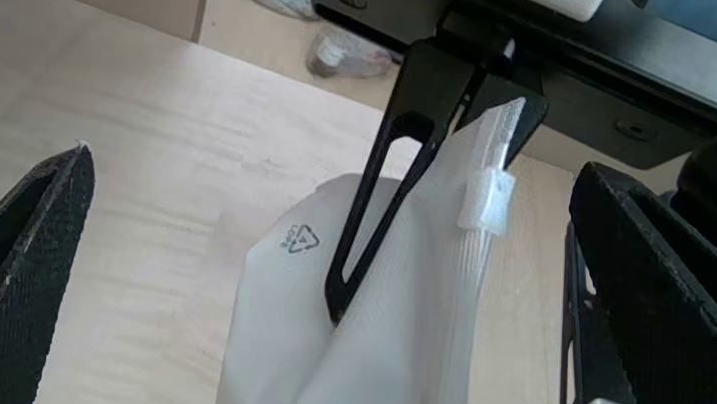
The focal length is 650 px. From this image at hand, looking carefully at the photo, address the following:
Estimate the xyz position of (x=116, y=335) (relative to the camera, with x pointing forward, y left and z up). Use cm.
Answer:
(27.7, 10.7, -5.9)

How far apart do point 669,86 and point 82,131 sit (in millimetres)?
281

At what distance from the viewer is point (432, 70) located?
0.615ft

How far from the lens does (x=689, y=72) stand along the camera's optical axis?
176mm

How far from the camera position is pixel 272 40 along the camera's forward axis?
5.258ft

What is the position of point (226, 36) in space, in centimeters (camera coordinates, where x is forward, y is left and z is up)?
(156.2, 32.5, 40.5)

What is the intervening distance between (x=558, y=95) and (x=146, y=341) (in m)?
0.197

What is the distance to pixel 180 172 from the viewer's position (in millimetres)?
342

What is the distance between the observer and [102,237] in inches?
11.98

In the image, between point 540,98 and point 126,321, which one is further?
point 126,321

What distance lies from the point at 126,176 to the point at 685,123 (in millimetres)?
254

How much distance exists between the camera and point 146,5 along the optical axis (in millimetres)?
394

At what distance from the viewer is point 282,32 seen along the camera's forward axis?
1638mm

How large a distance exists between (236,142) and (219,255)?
0.077m

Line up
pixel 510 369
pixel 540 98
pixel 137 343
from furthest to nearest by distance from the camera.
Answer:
pixel 510 369
pixel 137 343
pixel 540 98

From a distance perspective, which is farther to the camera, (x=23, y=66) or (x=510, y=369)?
(x=510, y=369)

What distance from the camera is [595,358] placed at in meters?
0.556

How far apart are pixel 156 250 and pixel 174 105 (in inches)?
3.95

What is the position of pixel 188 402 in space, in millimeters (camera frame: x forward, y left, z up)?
(270, 72, -85)

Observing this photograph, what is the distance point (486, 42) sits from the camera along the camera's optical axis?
7.24 inches

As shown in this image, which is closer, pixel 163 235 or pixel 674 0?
pixel 163 235

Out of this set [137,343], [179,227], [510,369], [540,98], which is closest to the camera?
[540,98]
